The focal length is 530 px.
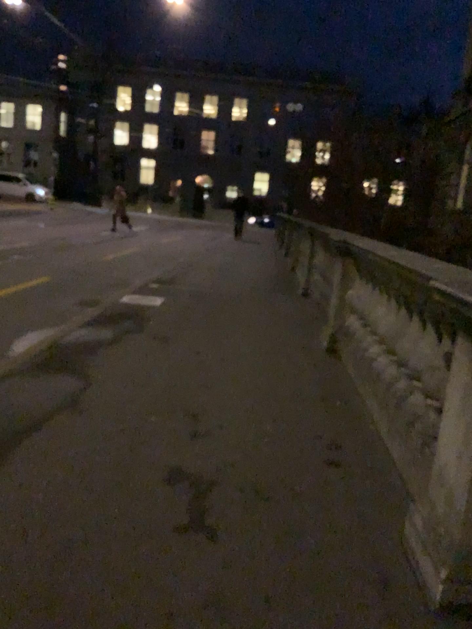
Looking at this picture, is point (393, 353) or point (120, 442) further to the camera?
point (393, 353)

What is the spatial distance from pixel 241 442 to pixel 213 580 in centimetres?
110

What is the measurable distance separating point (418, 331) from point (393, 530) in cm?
108

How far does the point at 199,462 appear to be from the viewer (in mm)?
2652

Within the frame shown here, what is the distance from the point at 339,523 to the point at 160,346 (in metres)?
2.73

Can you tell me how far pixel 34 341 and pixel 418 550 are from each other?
3767mm

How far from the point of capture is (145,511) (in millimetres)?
2199

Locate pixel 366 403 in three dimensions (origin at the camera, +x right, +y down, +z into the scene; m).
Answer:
(0.86, 0.63, 3.47)

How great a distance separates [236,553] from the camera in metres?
1.98

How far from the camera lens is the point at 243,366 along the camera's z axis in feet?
14.0

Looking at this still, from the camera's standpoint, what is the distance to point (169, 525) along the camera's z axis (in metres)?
2.11

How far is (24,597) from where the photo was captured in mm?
1702

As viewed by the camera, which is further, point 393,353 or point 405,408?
point 393,353

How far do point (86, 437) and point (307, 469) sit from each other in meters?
1.19

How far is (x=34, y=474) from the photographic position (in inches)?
96.0

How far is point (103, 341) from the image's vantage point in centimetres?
473

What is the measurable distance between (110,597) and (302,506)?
3.04 ft

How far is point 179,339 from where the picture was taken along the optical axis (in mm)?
4918

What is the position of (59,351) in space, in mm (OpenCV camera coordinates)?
(-1469, 365, 4398)

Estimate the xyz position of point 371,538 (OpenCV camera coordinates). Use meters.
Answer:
(0.55, 0.93, 2.14)

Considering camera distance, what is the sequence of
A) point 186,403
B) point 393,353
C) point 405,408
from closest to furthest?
point 405,408 → point 393,353 → point 186,403

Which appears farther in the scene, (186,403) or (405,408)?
(186,403)

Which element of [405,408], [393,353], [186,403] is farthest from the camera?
[186,403]
